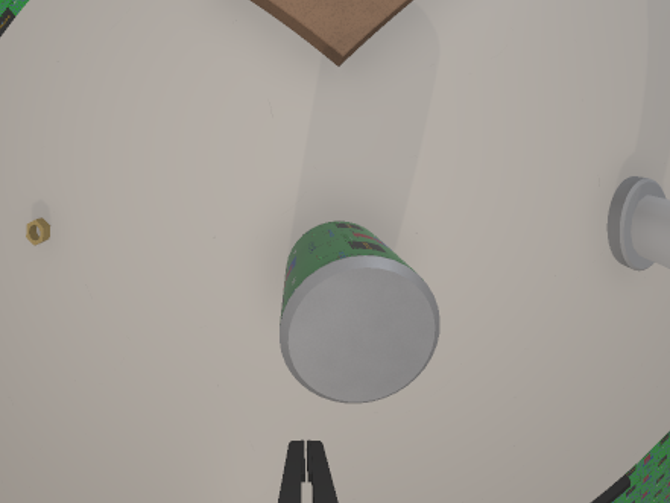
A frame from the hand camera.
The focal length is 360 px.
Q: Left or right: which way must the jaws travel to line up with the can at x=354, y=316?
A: Right
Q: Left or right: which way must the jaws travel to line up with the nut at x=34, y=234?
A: Left
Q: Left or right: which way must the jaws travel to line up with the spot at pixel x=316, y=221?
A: Right
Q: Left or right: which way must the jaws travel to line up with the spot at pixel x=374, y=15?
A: Right
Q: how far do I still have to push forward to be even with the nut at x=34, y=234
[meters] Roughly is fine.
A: Around 0.16 m
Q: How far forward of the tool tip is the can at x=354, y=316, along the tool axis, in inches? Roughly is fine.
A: Around 2 in
